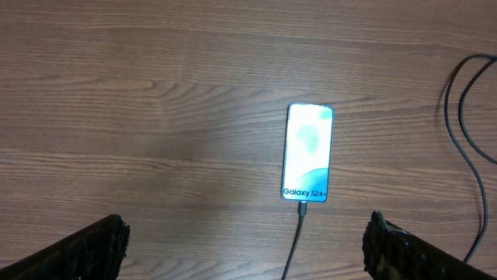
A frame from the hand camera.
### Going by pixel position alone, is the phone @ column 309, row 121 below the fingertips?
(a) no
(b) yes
(a) no

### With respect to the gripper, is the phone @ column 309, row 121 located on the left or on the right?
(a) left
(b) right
(b) right

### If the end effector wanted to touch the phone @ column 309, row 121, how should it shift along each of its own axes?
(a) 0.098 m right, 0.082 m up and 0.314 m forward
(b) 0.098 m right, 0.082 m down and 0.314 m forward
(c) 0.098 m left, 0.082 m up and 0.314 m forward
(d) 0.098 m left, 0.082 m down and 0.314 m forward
(b) 0.098 m right, 0.082 m down and 0.314 m forward

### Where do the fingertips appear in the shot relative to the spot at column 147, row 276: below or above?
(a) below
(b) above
(b) above

